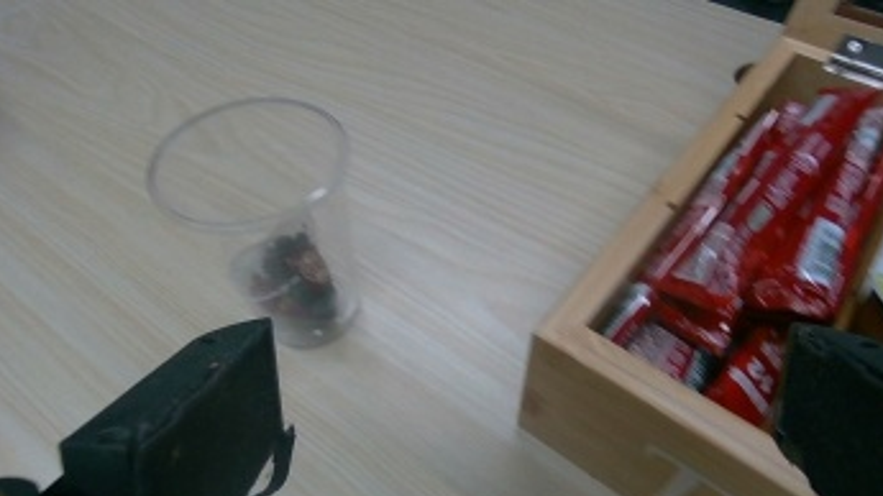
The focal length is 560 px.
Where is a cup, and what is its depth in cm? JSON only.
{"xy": [246, 167], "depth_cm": 23.3}
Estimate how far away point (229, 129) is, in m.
0.221
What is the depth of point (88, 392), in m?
0.248
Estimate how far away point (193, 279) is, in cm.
28.5
